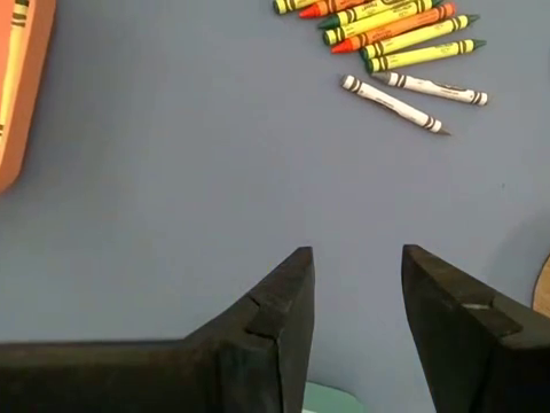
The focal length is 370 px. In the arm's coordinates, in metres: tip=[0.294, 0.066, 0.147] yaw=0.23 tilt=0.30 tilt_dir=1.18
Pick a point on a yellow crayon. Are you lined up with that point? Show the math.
Yellow crayon: at (389, 62)
Going straight down, the gripper lands at: (297, 206)
Error right in the image ≈ 0.061 m
Error up in the image ≈ 0.098 m
Image right, in the arm's axes = (cos(yaw), sin(yaw)) = (cos(0.23), sin(0.23)) = (0.974, 0.228)
Image up, in the arm's axes = (-sin(yaw), cos(yaw)) = (-0.228, 0.974)
Move = error right × image right + error up × image up = 0.061 × (0.974, 0.228) + 0.098 × (-0.228, 0.974) = (0.037, 0.109) m
Target = tip + move = (0.294, 0.066) + (0.037, 0.109) = (0.331, 0.175) m
Length of the move = √(0.037² + 0.109²) = 0.115 m
Lined up (within 0.02 m)? 0.115 ≥ 0.02, so no
